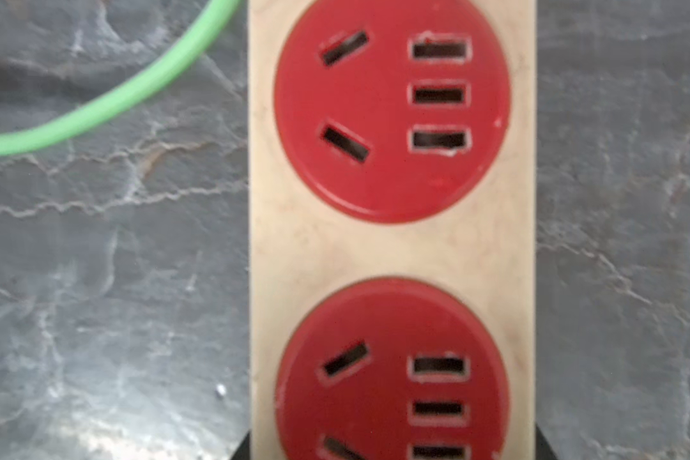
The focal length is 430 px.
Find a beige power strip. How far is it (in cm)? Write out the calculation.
Pixel: (391, 248)
Endpoints: (250, 208), (535, 208)
Size in pixels = 535 - 250 = 285 px
True size: about 4.4 cm
Depth = focal length * true size / size in pixels = 430 * 4.4 / 285 = 6.6 cm
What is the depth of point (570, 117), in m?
0.10
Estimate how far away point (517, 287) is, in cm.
6.6
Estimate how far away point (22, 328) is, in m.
0.10
